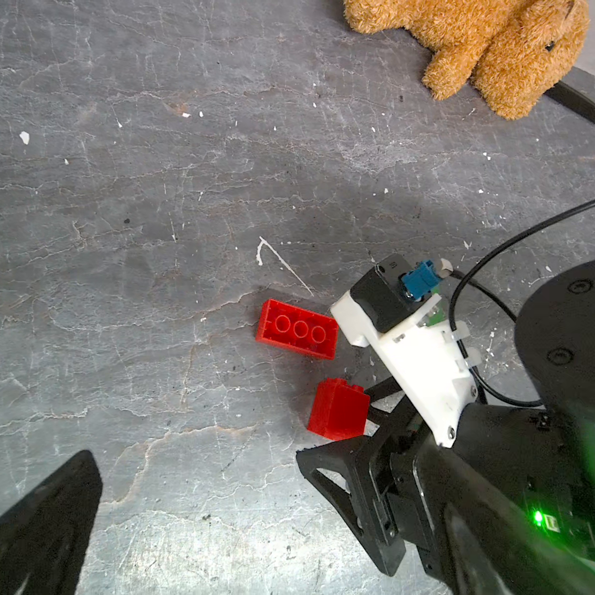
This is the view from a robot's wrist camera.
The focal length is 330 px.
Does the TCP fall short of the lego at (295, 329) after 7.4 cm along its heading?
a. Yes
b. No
a.

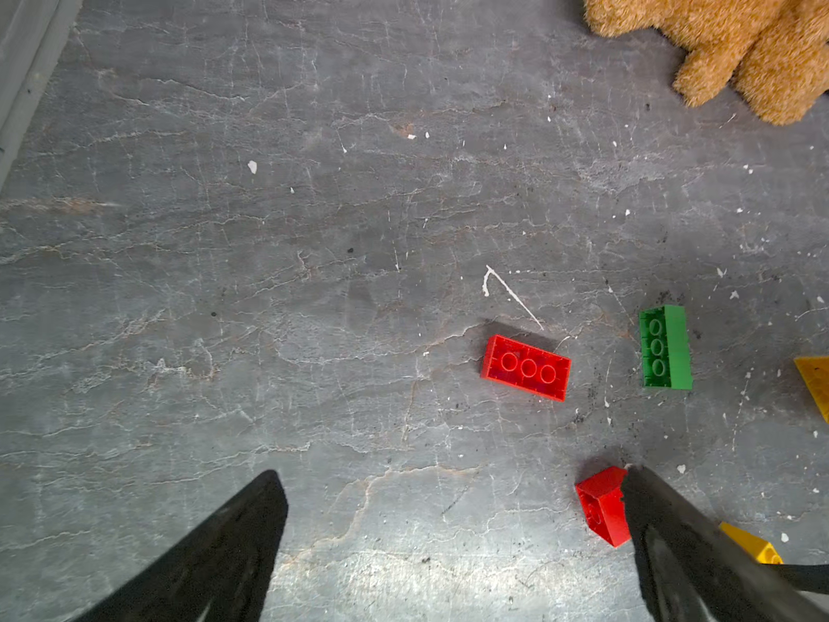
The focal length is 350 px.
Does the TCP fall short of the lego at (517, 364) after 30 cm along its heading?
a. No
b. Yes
a.

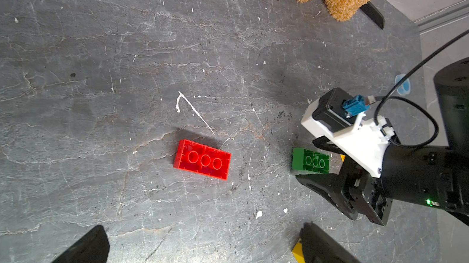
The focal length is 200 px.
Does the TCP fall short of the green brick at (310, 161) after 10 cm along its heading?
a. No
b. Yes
b.

